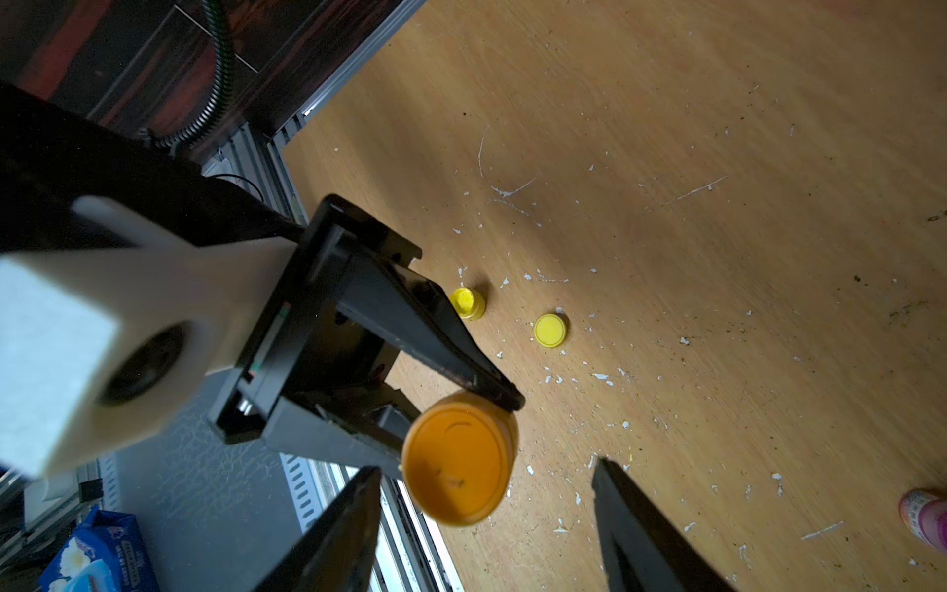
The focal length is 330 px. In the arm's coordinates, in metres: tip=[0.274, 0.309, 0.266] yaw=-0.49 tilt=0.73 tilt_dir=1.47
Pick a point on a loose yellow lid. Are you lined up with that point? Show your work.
Loose yellow lid: pixel (551, 330)
Where the gripper would land if lowered vertically: (483, 479)
Gap right in the image: about -0.009 m (measured in the arm's xy plane; from this camera angle, the point appears right of the landing spot)
Gap up in the image: about 0.064 m
Image right, in the arm's axes = (cos(yaw), sin(yaw)) = (cos(-0.49), sin(-0.49)) = (0.882, -0.471)
Image up, in the arm's axes = (-sin(yaw), cos(yaw)) = (0.471, 0.882)
Move = gap right * image right + gap up * image up = -0.009 * (0.882, -0.471) + 0.064 * (0.471, 0.882) = (0.022, 0.061) m
New position = tip + move = (0.274, 0.309) + (0.022, 0.061) = (0.296, 0.370) m
Distance to move = sqrt(0.022^2 + 0.061^2) = 0.065 m
Lined up (within 0.02 m)? 0.065 >= 0.02, so no
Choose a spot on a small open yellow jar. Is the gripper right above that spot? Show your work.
Small open yellow jar: pixel (468, 301)
Where the gripper would land if lowered vertically: (483, 479)
Gap right in the image: about -0.095 m
Gap up in the image: about 0.095 m
Image right, in the arm's axes = (cos(yaw), sin(yaw)) = (cos(-0.49), sin(-0.49)) = (0.882, -0.471)
Image up, in the arm's axes = (-sin(yaw), cos(yaw)) = (0.471, 0.882)
Move = gap right * image right + gap up * image up = -0.095 * (0.882, -0.471) + 0.095 * (0.471, 0.882) = (-0.039, 0.129) m
New position = tip + move = (0.274, 0.309) + (-0.039, 0.129) = (0.235, 0.438) m
Distance to move = sqrt((-0.039)^2 + 0.129^2) = 0.135 m
Lined up (within 0.02 m)? 0.135 >= 0.02, so no
